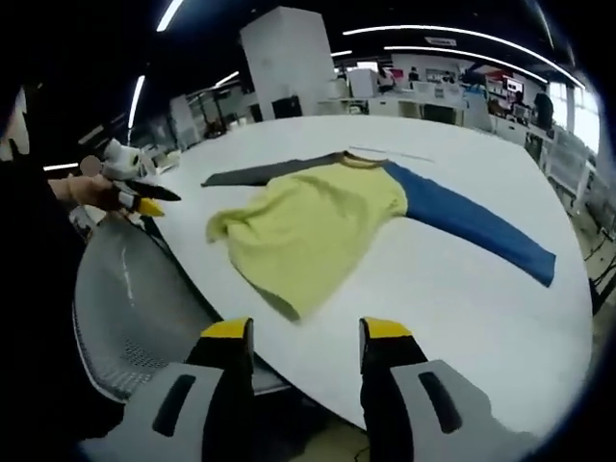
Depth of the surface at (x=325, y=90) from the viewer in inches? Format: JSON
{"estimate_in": 91.4}

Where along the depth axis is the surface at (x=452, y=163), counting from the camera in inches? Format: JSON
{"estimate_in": 16.7}

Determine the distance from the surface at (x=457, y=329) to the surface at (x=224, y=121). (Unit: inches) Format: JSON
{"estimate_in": 248.1}

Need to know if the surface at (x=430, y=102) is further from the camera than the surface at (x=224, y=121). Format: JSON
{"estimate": false}

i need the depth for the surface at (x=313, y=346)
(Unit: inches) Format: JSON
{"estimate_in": 7.3}

